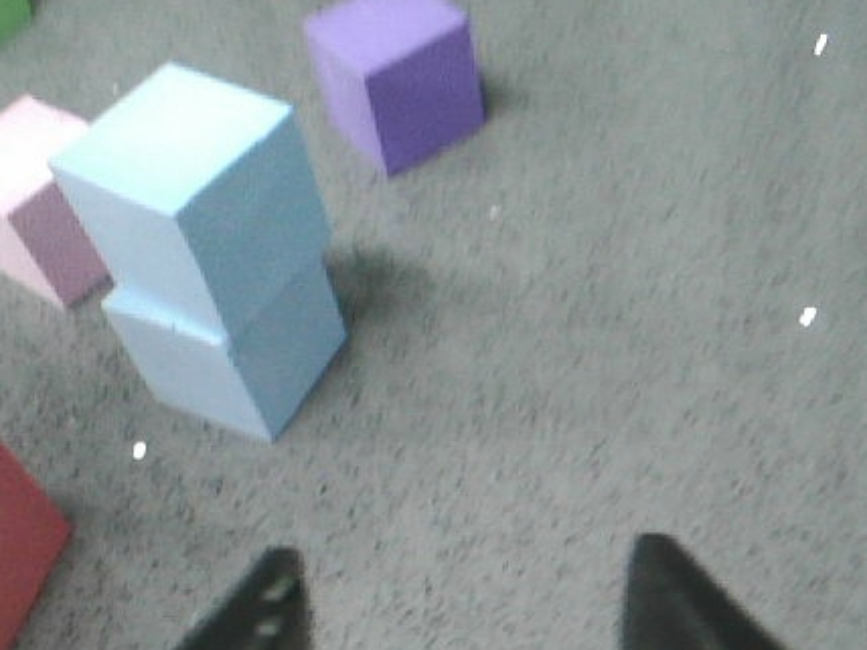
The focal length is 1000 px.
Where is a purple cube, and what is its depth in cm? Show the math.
Pixel: (391, 47)
Opposite edges: (329, 107), (468, 35)
Size in the image = √((468 − 329)² + (107 − 35)²) = 157 px
Real size ≈ 7.9 cm
Depth = focal length × real size / size in the image = 1000 × 7.9 / 157 = 50.3 cm
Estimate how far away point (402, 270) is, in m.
0.453
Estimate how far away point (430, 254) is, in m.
0.458
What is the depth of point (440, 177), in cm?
49.1
